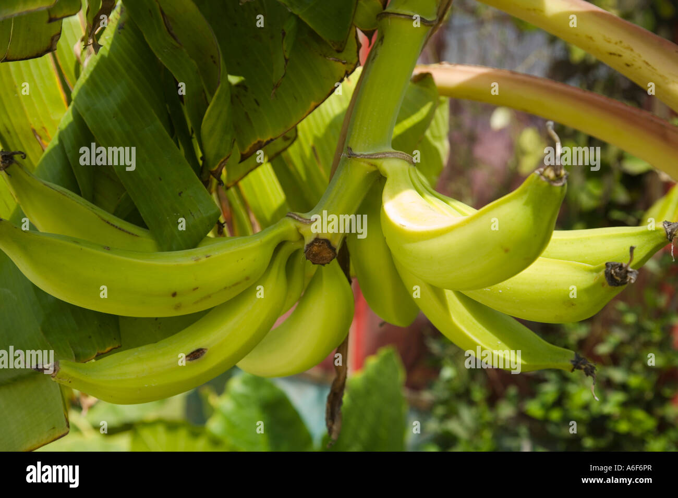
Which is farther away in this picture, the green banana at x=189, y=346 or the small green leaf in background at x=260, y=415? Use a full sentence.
Of the green banana at x=189, y=346 and the small green leaf in background at x=260, y=415, the one sitting further away is the small green leaf in background.
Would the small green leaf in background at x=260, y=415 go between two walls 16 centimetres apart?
yes
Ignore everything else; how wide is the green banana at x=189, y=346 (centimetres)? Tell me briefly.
Width-wise, the green banana at x=189, y=346 comes in at 4.0 centimetres.
